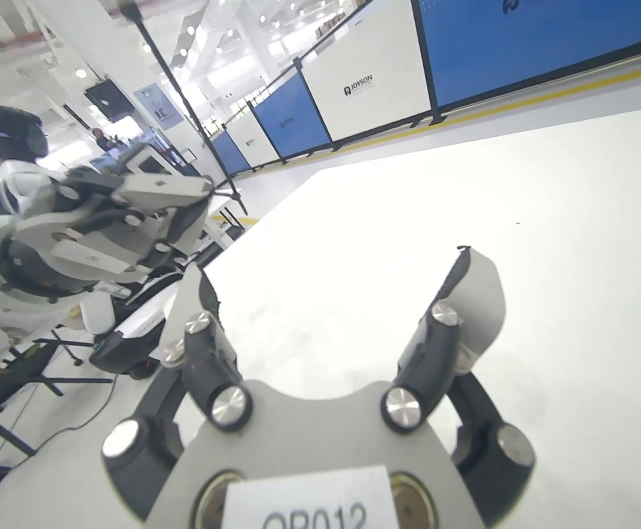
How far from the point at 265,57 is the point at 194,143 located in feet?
7.273

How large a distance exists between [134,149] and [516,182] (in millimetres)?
430

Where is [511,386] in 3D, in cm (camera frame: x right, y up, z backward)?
(12.6, -9.0, -15.2)

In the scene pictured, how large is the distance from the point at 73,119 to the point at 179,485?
664.2 centimetres

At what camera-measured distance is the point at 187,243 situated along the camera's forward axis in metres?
0.147

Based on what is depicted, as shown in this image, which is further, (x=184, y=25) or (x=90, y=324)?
(x=184, y=25)

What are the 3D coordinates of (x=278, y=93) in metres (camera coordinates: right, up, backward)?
(-0.616, 2.143, -2.999)

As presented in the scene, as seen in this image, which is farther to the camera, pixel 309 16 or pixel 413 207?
pixel 309 16

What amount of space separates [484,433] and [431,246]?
0.233 meters

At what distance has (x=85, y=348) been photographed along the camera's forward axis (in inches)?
87.59

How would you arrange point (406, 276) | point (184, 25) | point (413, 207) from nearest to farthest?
point (406, 276) < point (413, 207) < point (184, 25)

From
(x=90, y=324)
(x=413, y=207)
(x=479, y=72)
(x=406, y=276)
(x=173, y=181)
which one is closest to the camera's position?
(x=173, y=181)

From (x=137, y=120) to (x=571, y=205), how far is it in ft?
19.304

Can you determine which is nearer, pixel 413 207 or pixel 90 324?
pixel 413 207

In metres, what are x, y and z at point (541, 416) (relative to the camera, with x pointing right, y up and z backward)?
(0.132, -0.099, -0.136)

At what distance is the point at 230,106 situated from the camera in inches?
197.06

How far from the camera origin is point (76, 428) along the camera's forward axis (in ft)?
5.064

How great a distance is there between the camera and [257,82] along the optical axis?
4917mm

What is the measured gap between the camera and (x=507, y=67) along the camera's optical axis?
5.367 ft

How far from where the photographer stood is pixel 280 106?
3121mm

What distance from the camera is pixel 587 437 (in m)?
0.122

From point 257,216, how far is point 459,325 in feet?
9.115

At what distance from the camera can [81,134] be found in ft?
13.352
